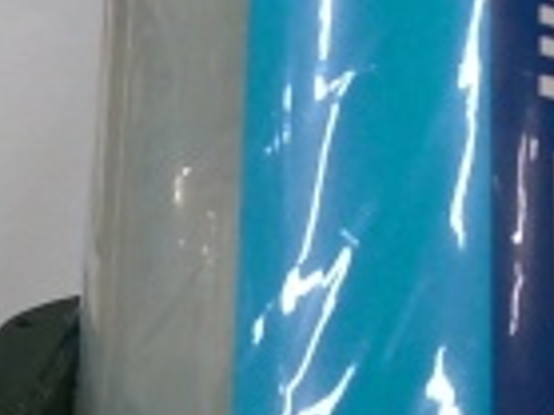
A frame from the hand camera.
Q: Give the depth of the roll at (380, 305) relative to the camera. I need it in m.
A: Around 0.063 metres
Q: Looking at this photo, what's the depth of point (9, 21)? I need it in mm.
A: Around 387 millimetres
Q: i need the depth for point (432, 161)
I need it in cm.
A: Around 6.6 centimetres
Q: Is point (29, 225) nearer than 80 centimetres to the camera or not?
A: Yes
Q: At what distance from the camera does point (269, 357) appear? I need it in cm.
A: Around 6.3 centimetres
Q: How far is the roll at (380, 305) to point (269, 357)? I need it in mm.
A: Around 9 millimetres
